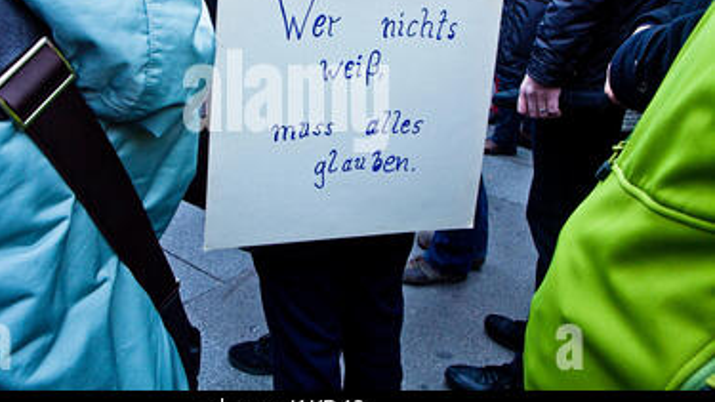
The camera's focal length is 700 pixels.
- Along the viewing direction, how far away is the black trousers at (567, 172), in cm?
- 121.8 centimeters
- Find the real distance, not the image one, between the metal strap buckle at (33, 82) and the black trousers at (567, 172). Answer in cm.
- 95.1 centimeters
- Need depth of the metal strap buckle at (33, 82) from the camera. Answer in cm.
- 58.2 centimeters
